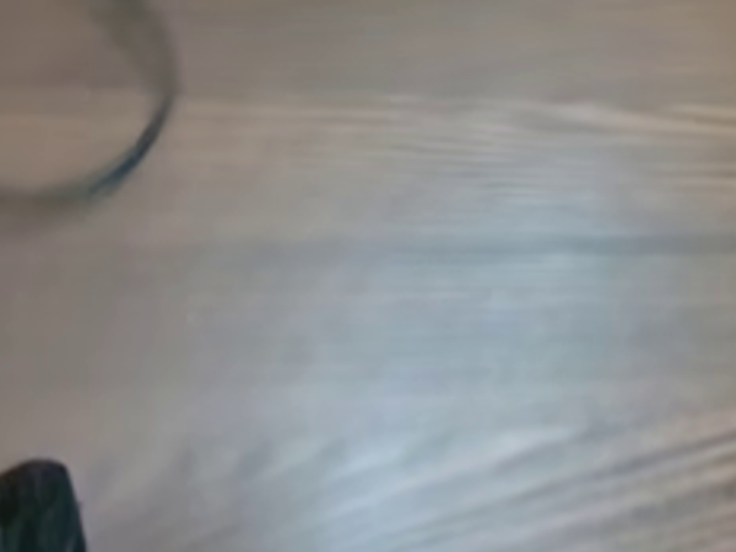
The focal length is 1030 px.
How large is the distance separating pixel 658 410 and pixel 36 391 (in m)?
0.273

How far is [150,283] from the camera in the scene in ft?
1.597

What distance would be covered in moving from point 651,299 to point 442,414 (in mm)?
118

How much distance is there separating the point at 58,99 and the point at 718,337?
332 mm

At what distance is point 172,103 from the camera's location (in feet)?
1.662

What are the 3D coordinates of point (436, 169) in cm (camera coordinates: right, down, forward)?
(3.4, -5.2, 51.0)

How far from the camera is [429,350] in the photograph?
1.604ft

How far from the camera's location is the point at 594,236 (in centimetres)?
50.9

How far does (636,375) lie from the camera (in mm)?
494

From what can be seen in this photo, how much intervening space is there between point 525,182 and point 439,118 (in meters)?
0.053

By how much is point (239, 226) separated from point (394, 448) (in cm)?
12.3

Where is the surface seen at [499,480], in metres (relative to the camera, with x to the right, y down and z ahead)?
(0.061, 0.092, 0.477)

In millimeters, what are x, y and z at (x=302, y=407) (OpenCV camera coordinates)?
(-26, 57, 479)

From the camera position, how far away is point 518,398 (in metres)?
0.487

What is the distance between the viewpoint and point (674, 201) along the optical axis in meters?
0.516

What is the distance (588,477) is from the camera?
481 mm

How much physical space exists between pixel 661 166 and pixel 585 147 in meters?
0.042

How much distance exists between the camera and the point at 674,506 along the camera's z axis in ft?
1.575
